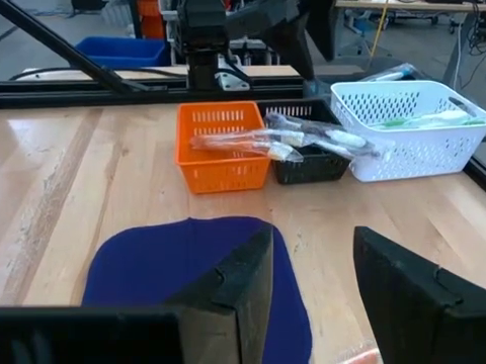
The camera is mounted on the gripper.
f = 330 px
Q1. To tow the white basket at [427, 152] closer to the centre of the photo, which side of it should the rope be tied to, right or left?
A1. Left

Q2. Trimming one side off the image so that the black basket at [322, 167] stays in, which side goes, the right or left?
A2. Left

